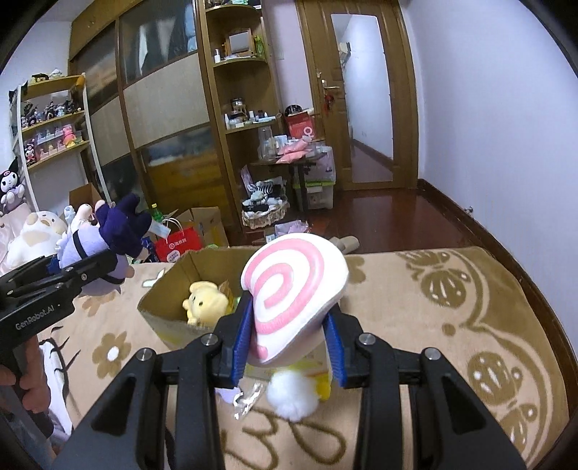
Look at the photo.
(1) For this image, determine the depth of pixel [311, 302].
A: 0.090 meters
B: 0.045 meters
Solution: A
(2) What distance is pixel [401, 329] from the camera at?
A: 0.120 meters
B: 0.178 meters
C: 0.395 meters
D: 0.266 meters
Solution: D
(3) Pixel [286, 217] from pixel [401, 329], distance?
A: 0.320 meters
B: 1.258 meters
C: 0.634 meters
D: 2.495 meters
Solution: B
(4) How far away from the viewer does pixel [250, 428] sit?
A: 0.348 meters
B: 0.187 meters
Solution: B
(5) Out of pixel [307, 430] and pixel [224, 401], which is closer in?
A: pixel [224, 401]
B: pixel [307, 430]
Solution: B
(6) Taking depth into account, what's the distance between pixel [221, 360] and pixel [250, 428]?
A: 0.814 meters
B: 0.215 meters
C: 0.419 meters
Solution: B
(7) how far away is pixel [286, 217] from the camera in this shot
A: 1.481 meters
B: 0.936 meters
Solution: A
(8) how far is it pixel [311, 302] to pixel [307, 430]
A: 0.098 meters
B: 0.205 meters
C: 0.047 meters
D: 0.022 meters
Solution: B
